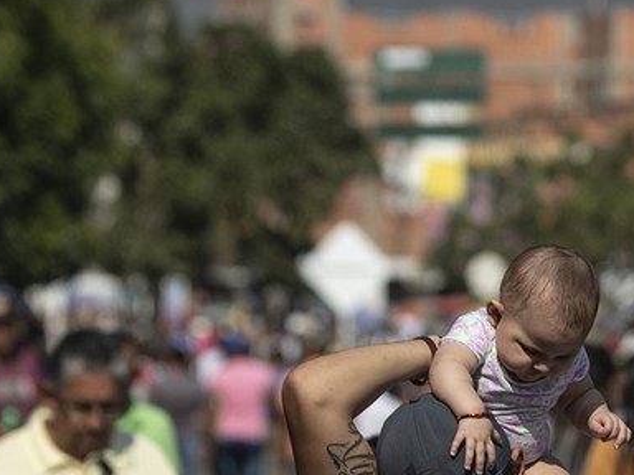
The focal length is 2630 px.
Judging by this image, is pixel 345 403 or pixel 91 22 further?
pixel 91 22

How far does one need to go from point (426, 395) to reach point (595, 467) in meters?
4.40

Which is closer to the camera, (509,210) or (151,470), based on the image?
(151,470)

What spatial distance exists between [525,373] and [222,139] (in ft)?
202

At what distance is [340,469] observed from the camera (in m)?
4.27

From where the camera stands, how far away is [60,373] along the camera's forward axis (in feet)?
24.3

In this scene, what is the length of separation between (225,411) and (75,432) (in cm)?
1261

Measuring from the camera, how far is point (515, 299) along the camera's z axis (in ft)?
13.6

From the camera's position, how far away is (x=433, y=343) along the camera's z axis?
174 inches

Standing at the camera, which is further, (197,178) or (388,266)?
(197,178)

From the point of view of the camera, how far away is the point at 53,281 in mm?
37173

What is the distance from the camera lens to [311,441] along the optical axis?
13.9 feet

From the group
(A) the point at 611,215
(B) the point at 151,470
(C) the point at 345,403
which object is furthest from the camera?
(A) the point at 611,215

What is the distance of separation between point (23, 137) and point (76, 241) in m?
2.49

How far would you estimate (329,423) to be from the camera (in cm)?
423

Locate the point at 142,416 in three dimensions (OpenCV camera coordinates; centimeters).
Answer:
(-65, 67, 987)

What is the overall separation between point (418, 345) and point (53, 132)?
30419 millimetres

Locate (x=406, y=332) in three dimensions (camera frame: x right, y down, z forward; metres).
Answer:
(1.04, 1.10, 30.36)

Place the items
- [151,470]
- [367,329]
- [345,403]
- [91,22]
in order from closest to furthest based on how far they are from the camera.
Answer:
[345,403] < [151,470] < [367,329] < [91,22]

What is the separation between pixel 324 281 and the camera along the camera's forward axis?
37.4 meters

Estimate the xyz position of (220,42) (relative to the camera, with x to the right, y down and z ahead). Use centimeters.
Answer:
(-266, -541, 7334)

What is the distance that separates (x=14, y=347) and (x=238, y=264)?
55844mm

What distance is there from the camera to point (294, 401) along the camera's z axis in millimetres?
4246
